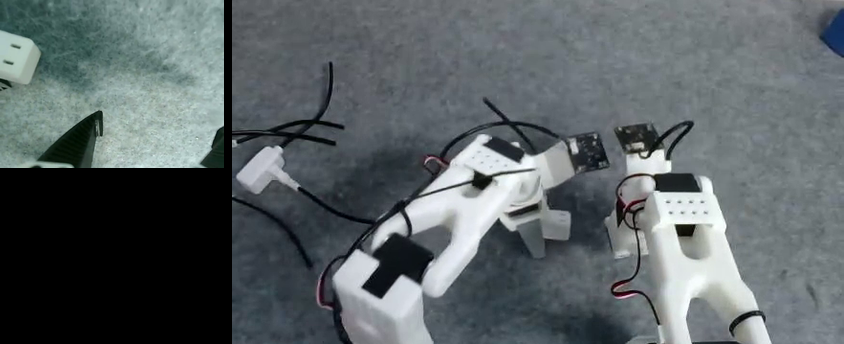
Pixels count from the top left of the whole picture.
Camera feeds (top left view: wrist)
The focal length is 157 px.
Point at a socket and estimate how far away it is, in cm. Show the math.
Position in the image: (15, 61)
Edge pixels: (9, 80), (22, 36)
Size in the image = √((22 - 9)² + (80 - 36)²) = 46 px
Real size ≈ 3.0 cm
Depth = focal length · real size / size in the image = 157 · 3.0 / 46 = 10.2 cm
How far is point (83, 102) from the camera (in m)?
0.139
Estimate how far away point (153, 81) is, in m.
0.129
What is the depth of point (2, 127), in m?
0.151
